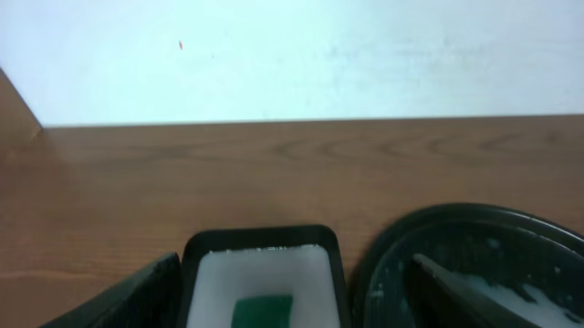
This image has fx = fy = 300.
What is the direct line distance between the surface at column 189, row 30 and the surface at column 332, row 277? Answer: 45.9cm
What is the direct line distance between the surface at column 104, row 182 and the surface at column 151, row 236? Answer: 16.5cm
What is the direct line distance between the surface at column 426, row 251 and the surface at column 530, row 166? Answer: 29.1cm
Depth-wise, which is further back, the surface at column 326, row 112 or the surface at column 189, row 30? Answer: the surface at column 326, row 112
